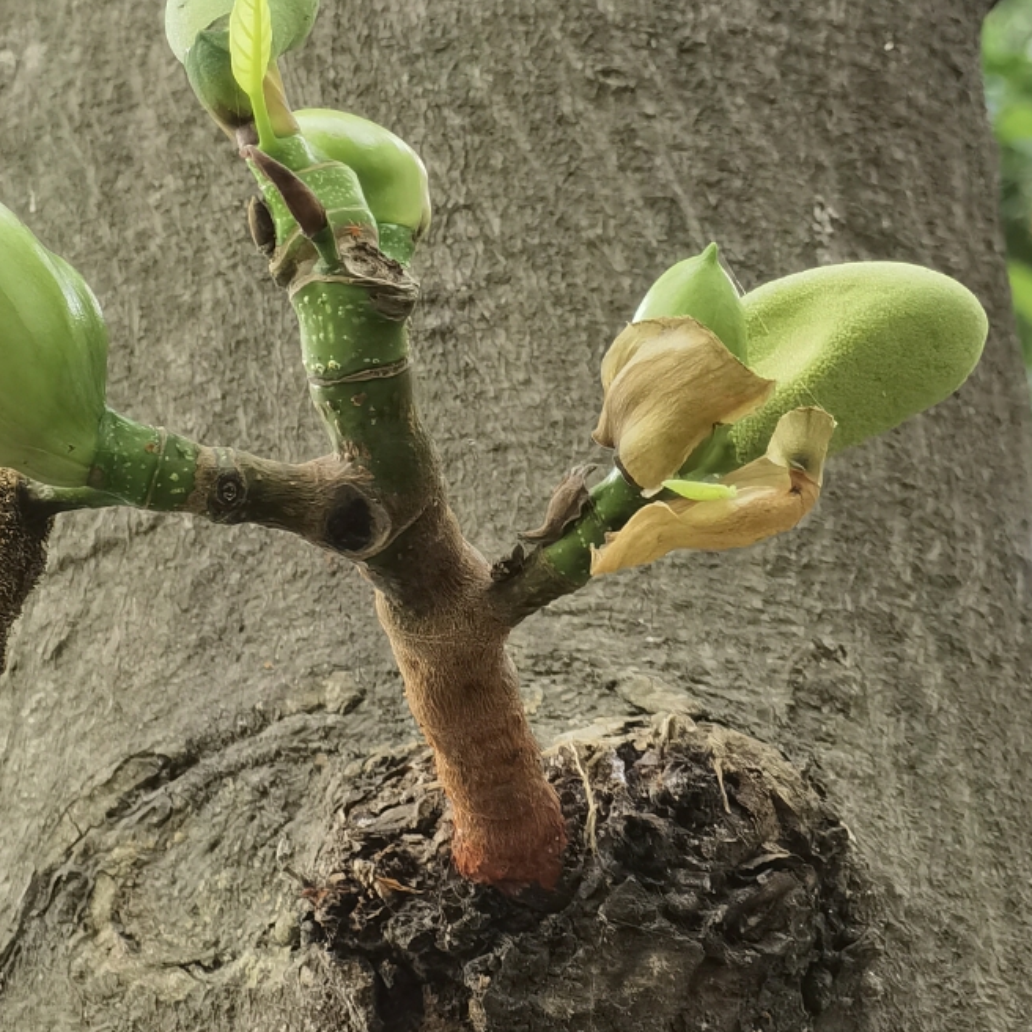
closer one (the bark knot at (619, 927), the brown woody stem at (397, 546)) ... The brown woody stem.
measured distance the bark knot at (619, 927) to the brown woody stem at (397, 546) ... 10.6 centimetres.
